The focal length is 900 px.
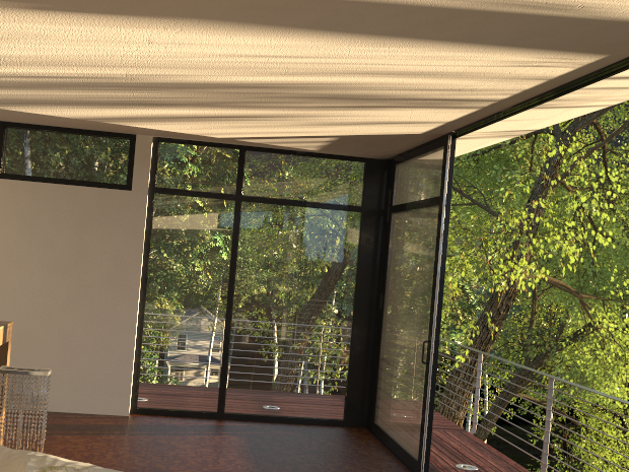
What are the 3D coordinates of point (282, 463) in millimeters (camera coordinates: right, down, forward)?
(-237, 1670, 6552)

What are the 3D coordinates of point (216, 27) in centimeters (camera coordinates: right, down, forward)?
(-31, -65, 281)

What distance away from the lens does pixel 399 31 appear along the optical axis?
3.05 metres

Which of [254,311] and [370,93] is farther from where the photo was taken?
[254,311]

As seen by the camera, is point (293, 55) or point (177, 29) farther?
point (293, 55)

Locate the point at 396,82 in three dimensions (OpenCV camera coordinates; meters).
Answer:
(0.37, -0.70, 4.09)

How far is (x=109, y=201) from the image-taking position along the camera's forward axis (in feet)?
25.7

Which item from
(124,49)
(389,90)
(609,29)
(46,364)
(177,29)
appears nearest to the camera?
(177,29)

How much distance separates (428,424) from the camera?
255 inches

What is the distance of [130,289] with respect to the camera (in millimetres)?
7860

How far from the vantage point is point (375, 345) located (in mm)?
8278

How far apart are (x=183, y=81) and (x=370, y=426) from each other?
522cm

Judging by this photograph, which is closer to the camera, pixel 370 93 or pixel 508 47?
pixel 508 47

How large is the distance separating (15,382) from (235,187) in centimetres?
403

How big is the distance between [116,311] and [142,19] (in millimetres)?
5499

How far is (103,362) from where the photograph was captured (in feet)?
25.6

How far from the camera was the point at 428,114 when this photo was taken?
5.30m

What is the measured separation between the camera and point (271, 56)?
10.8 feet

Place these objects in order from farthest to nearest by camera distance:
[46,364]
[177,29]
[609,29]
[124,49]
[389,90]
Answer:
1. [46,364]
2. [389,90]
3. [609,29]
4. [124,49]
5. [177,29]

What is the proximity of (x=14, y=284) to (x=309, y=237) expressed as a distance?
2.63 meters

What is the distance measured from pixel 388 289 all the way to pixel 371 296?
41 centimetres

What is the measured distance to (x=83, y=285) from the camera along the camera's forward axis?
780 centimetres

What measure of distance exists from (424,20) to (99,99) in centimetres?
169
